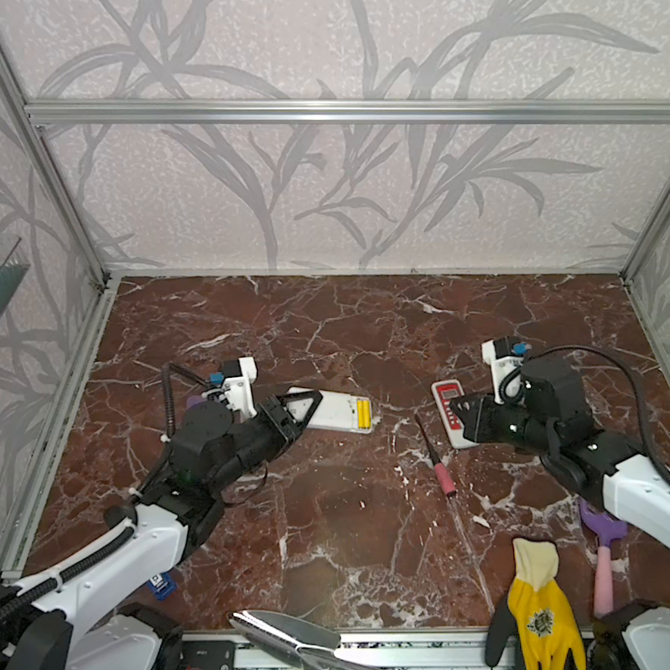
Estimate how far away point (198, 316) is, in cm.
117.7
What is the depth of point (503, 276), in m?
1.26
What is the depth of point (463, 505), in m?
0.92
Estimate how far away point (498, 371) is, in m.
0.78
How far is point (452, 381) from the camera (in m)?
1.06
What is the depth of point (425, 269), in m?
1.29
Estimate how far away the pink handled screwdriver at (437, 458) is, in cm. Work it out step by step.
Edge pixels: (423, 423), (451, 494)
True size: about 13.6 cm
Size in the image = sqrt((451 - 423)^2 + (494 - 423)^2) = 76 px
Focal length: about 560 px
Distance from the camera = focal length * true size / size in the image = 560 * 13.6 / 76 = 100.2 cm
